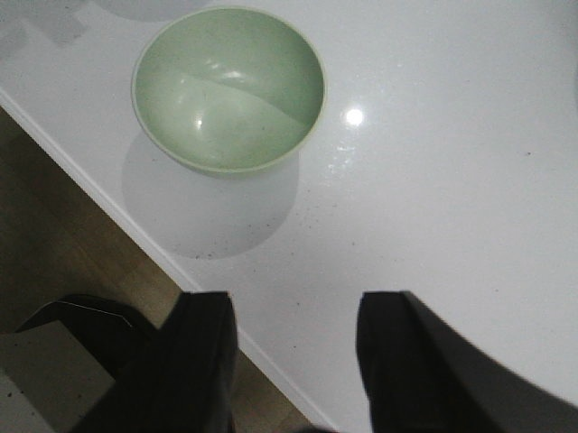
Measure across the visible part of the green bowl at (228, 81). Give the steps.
Real size: about 12.3 cm
Opposite edges: (132, 89), (323, 89)
Apparent size = 323 - 132 = 191 px
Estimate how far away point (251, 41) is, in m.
0.334
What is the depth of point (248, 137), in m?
0.343
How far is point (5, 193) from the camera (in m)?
1.081
